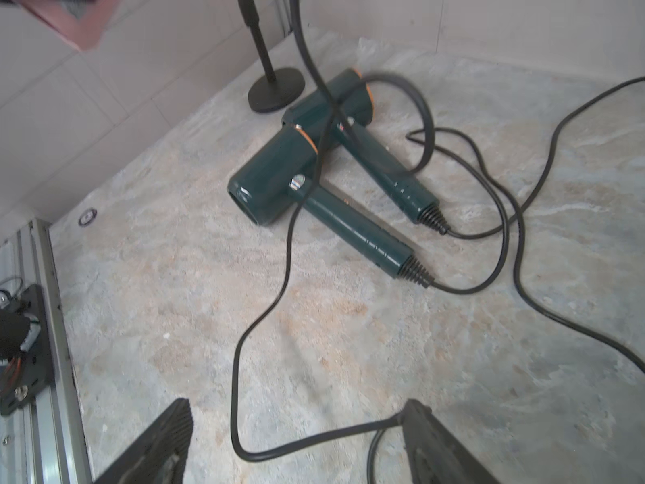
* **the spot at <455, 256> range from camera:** 12 inches
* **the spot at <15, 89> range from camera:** 18 inches
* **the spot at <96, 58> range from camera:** 20 inches
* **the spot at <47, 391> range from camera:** 12 inches
